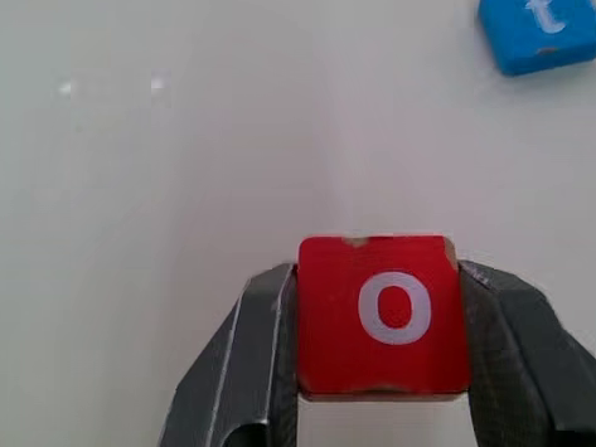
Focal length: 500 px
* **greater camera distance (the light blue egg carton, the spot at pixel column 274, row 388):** no light blue egg carton in this image
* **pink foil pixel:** pink foil not found
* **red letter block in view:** 1
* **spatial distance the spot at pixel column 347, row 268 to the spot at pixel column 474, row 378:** 0.030 m
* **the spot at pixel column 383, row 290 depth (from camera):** 0.092 m
